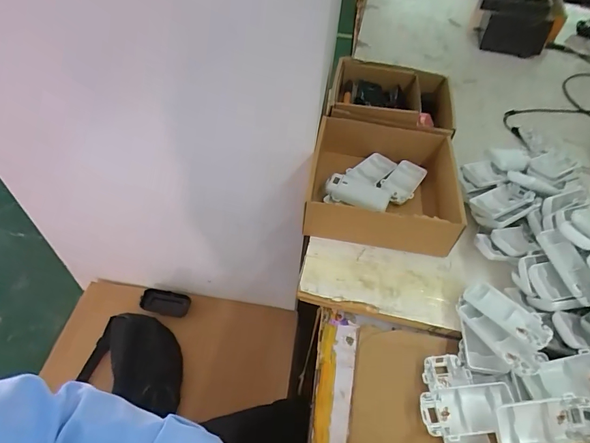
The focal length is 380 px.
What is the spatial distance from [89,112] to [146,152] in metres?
0.09

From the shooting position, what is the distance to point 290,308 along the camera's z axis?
2.913 ft

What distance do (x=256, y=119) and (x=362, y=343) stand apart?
290mm

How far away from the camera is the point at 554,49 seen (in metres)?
0.93

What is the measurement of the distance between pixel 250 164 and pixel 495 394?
1.304ft

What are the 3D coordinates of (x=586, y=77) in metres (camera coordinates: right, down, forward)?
(0.663, -0.328, 0.862)

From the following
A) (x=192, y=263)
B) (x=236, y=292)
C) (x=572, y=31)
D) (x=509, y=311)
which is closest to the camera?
(x=509, y=311)

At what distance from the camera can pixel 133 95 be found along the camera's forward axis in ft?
1.60

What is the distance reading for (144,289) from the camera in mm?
898

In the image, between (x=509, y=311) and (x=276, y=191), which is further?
(x=276, y=191)

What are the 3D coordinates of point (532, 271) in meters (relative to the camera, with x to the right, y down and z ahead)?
(0.283, 0.059, 0.449)

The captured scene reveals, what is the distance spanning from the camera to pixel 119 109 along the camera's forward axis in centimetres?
52.0

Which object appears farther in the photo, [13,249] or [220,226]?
[13,249]

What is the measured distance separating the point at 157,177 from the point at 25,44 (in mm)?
227

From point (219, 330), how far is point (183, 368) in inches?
4.19

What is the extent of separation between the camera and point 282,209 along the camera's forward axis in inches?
24.14

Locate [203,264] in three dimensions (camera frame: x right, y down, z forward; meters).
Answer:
(-0.180, 0.085, 0.753)

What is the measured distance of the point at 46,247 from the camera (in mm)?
1264

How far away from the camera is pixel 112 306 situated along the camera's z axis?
3.002ft

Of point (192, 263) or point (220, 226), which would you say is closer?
point (220, 226)

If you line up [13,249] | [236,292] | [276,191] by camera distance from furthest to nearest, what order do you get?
[13,249], [236,292], [276,191]

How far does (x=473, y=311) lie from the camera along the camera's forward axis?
0.45 meters

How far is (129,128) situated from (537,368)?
584 millimetres
